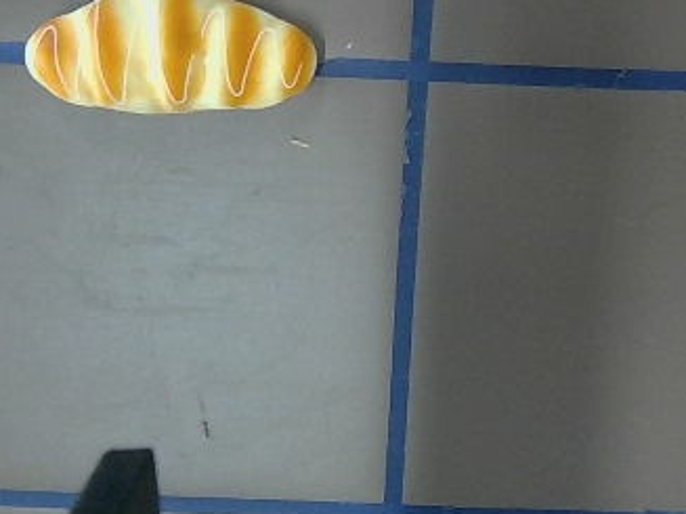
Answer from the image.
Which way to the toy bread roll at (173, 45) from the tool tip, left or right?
Left.
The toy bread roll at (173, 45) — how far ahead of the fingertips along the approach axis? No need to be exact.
Approximately 30 centimetres.
